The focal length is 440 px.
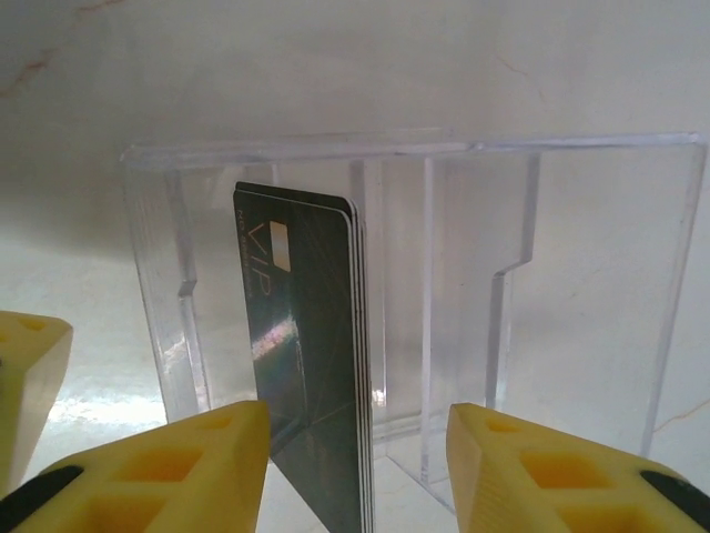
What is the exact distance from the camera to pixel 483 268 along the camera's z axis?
5.99 inches

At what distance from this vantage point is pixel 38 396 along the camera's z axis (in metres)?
0.074

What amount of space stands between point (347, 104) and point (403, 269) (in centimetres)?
5.4

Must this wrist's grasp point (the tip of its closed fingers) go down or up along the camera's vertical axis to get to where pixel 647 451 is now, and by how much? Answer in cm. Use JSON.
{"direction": "down", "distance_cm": 5.3}

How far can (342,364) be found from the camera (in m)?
0.087

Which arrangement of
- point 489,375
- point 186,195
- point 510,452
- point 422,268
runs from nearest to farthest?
1. point 510,452
2. point 186,195
3. point 422,268
4. point 489,375

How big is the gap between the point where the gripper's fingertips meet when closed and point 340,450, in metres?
0.007

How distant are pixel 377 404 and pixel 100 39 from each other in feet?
0.450

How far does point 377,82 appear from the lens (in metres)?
0.126

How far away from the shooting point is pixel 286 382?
0.108 m

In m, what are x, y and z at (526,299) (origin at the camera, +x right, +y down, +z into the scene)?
(0.064, 0.012, 0.161)

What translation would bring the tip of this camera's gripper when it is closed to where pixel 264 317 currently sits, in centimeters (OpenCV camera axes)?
(-2.4, -2.1, 1.9)

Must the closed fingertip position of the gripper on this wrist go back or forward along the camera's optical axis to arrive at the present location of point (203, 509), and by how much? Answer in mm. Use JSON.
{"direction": "back", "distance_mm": 36}

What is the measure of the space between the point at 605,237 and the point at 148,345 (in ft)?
0.535

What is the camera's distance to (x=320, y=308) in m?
0.090

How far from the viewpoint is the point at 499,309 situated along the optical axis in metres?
0.159

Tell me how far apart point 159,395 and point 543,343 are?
0.456ft

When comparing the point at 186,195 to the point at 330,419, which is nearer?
the point at 330,419

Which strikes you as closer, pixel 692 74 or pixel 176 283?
pixel 176 283

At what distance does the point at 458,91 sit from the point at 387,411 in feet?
0.365

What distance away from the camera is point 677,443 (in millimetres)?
207

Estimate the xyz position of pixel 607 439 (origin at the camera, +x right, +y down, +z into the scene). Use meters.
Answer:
(0.115, 0.078, 0.194)

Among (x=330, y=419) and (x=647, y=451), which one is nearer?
(x=330, y=419)

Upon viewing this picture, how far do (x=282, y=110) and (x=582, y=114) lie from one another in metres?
0.101

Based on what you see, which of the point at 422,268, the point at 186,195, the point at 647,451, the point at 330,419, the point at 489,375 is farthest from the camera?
the point at 647,451

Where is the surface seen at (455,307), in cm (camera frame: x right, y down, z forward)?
(3.6, 1.4, 15.4)

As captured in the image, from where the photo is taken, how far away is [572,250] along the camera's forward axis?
16.0 cm
